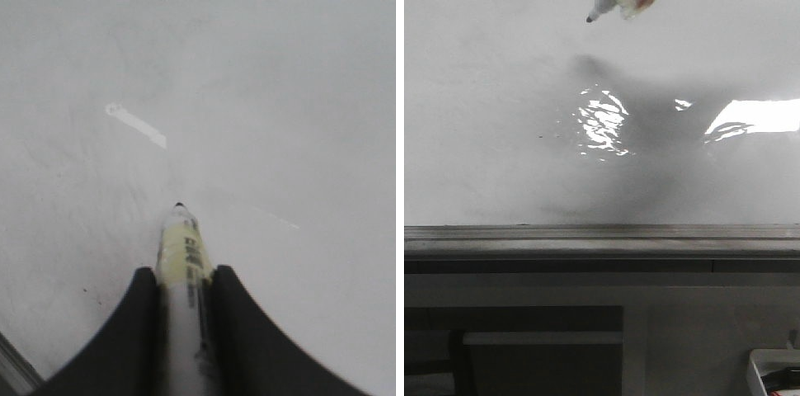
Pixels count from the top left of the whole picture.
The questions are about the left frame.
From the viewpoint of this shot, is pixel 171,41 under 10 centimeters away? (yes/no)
no

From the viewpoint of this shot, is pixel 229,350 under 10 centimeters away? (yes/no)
yes

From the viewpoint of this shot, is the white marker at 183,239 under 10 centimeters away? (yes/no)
no

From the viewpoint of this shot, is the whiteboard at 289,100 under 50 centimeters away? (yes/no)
yes

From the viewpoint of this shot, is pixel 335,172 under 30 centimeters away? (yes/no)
yes

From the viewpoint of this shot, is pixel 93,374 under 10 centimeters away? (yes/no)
yes

